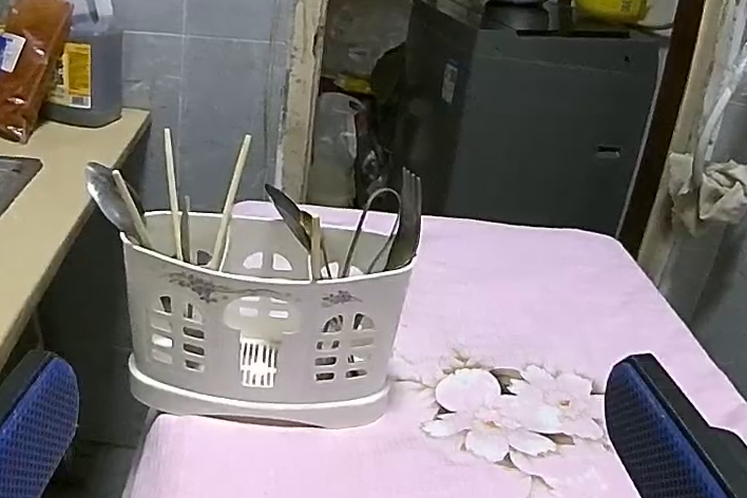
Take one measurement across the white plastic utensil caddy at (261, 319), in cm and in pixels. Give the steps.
Physical size: about 17.5 cm
Opposite edges: (129, 317), (397, 322)
Size in the image = sqrt((397 - 129)^2 + (322 - 317)^2) = 268 px
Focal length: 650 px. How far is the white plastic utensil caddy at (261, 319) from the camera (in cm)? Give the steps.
Distance from the camera = focal length * physical size / size in the image = 650 * 17.5 / 268 = 42.4 cm
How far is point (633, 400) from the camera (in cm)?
9.9
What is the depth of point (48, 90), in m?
0.83
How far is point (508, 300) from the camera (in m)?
0.60
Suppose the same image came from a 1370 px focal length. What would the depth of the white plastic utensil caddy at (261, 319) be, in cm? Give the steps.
Distance from the camera = focal length * physical size / size in the image = 1370 * 17.5 / 268 = 89.5 cm
